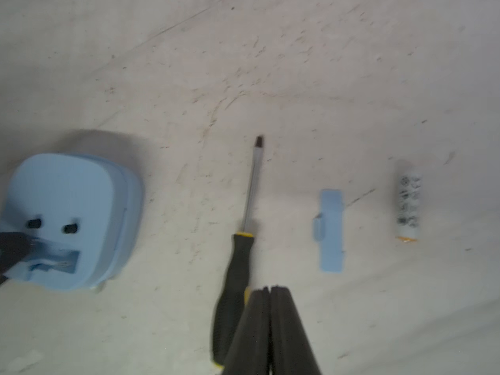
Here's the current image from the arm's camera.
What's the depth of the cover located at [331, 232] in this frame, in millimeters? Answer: Approx. 208 mm
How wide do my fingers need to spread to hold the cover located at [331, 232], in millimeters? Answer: Approx. 23 mm
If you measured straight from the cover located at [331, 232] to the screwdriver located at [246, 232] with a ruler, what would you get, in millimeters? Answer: Approx. 67 mm
